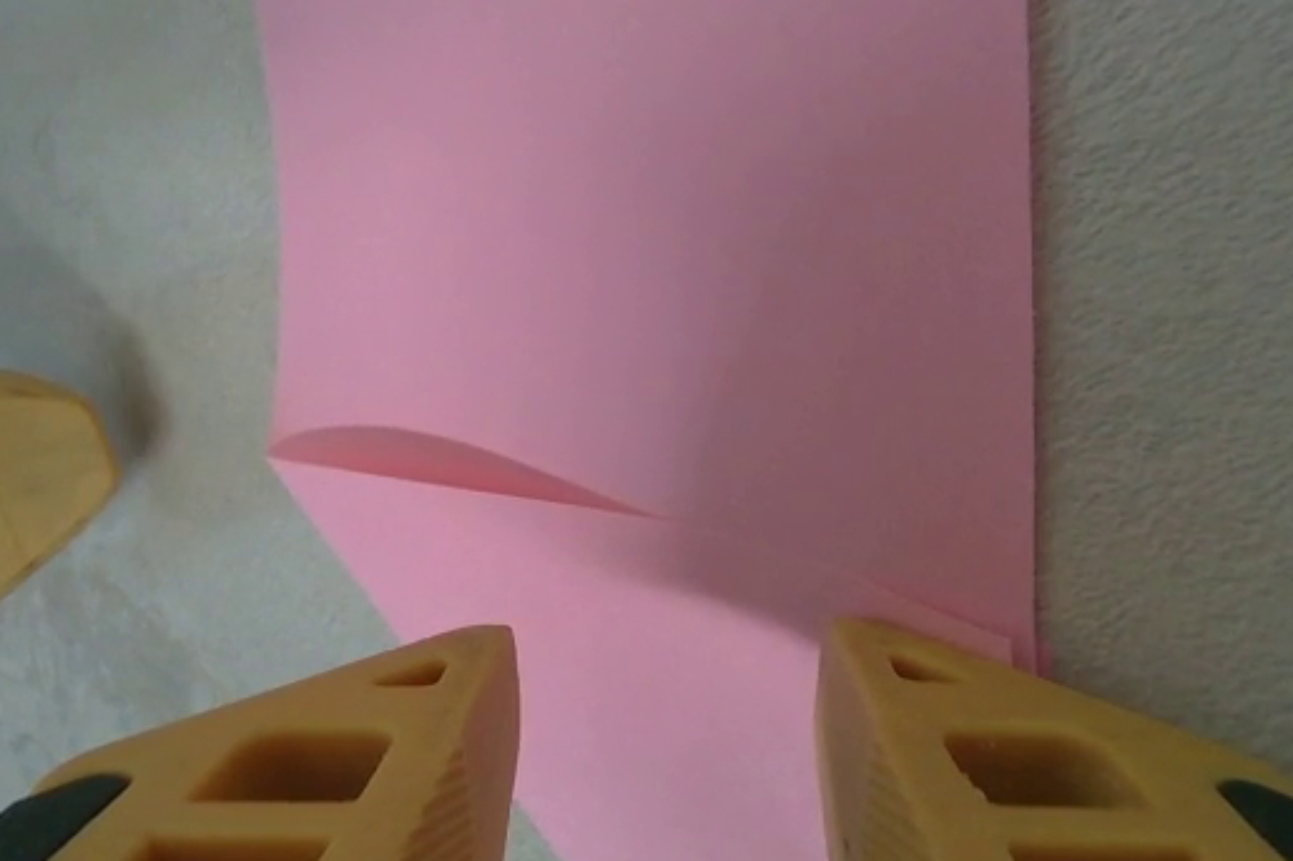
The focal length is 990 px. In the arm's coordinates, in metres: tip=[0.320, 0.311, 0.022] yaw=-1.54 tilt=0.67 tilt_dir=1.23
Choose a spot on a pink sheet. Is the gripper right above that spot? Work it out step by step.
Pink sheet: pixel (646, 8)
Where the gripper would land: (728, 621)
Offset right in the picture ≈ -0.008 m
Offset up in the picture ≈ 0.060 m
Picture right, in the arm's axes = (cos(yaw), sin(yaw)) = (cos(-1.54), sin(-1.54)) = (0.031, -1.000)
Picture up, in the arm's axes = (-sin(yaw), cos(yaw)) = (1.000, 0.031)
Move = offset right · picture right + offset up · picture up = -0.008 · (0.031, -1.000) + 0.060 · (1.000, 0.031) = (0.060, 0.010) m
New position = tip + move = (0.320, 0.311) + (0.060, 0.010) = (0.380, 0.321) m
Distance to move = √(0.060² + 0.010²) = 0.061 m
Lined up (within 0.02 m)? 0.061 ≥ 0.02, so no
